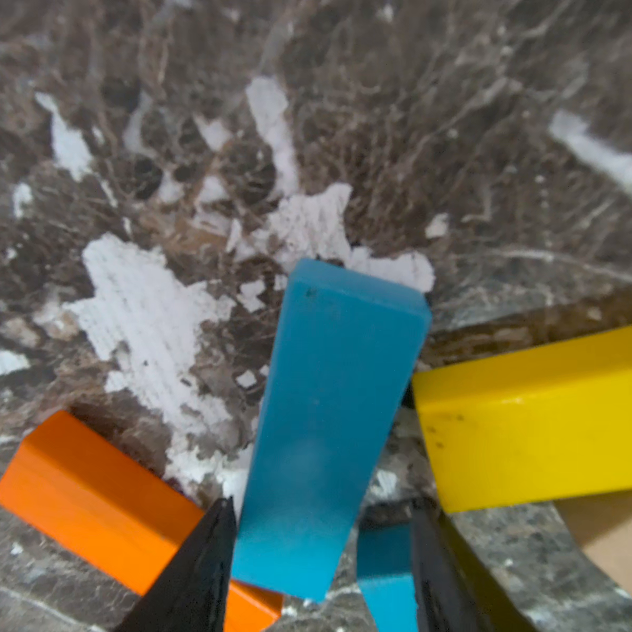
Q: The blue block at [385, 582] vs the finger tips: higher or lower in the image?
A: lower
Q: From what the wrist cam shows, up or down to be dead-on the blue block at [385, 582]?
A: down
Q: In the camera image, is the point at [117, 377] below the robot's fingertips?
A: no
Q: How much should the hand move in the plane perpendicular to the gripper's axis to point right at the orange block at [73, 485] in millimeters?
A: left 68mm; up 6mm
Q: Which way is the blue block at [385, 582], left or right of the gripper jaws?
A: right
